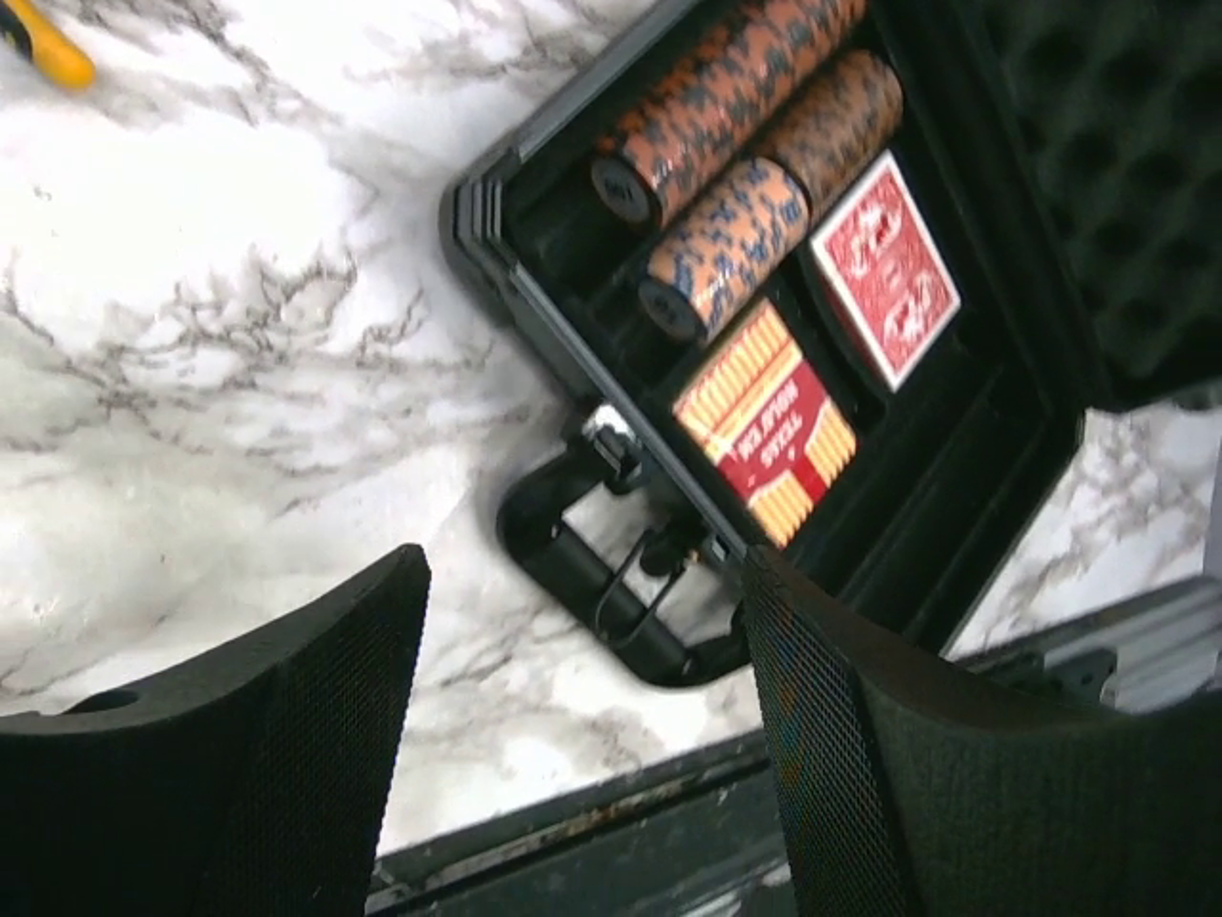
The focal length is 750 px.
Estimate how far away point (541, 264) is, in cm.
24.1
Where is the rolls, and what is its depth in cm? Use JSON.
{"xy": [736, 115], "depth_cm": 27.1}
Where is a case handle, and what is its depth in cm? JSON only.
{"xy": [608, 585], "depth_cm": 30.2}
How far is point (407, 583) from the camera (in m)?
0.133
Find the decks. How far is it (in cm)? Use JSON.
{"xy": [883, 268], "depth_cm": 34.9}
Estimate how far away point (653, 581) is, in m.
0.341
